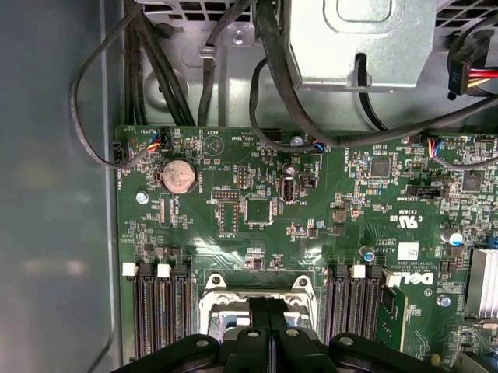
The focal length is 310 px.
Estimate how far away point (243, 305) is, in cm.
18.1
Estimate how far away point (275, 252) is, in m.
0.195
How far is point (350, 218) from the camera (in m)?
0.193
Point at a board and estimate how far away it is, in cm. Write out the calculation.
Position in the image: (234, 227)
Edge pixels: (118, 241), (471, 251)
Size in pixels = sqrt((471 - 118)^2 + (251 - 241)^2) = 353 px
True size ≈ 22.5 cm
Distance = focal length * true size / size in pixels = 310 * 22.5 / 353 = 19.8 cm
